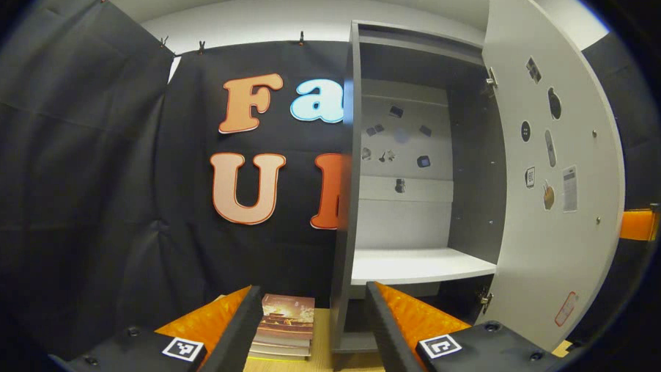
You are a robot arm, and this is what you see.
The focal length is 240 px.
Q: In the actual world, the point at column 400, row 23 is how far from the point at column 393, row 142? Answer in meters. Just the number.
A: 0.914
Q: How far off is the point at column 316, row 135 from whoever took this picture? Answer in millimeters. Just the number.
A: 876
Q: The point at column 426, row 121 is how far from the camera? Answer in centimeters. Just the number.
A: 72.1
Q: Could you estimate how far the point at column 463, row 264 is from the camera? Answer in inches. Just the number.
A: 18.3
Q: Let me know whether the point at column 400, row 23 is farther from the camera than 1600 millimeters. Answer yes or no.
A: No
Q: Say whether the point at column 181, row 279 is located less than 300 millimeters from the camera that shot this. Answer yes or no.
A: No
